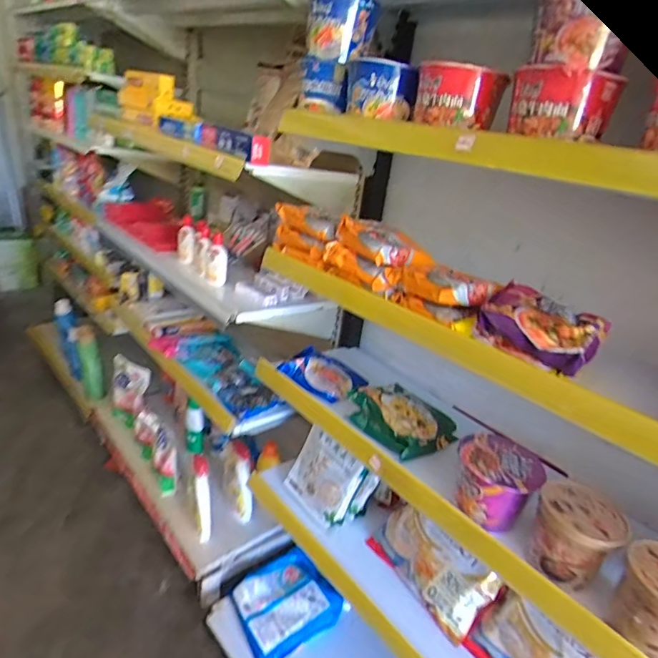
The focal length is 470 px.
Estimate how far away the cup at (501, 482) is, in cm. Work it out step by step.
Endpoints: (491, 432), (491, 533)
Actual size ≈ 15.9 cm
Apparent size = 533 - 432 = 101 px
Depth = focal length × actual size / apparent size = 470 × 15.9 / 101 = 74.0 cm
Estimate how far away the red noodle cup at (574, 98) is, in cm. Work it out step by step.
Endpoints: (511, 100), (619, 99)
Actual size ≈ 13.2 cm
Apparent size = √((619 - 511)² + (100 - 99)²) = 108 px
Depth = focal length × actual size / apparent size = 470 × 13.2 / 108 = 57.4 cm
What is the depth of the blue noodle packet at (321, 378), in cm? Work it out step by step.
Endpoints: (276, 365), (367, 384)
Actual size ≈ 20.6 cm
Apparent size = √((367 - 276)² + (384 - 365)²) = 93 px
Depth = focal length × actual size / apparent size = 470 × 20.6 / 93 = 104.1 cm
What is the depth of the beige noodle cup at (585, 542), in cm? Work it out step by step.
Endpoints: (540, 489), (608, 555)
Actual size ≈ 13.6 cm
Apparent size = √((608 - 540)² + (555 - 489)²) = 95 px
Depth = focal length × actual size / apparent size = 470 × 13.6 / 95 = 67.3 cm
